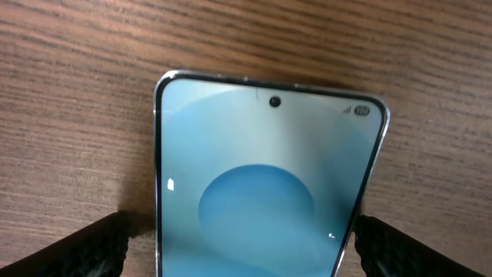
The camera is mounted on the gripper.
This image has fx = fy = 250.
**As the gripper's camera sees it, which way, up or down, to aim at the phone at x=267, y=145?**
Up.

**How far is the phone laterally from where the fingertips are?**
0.3 inches to the right.

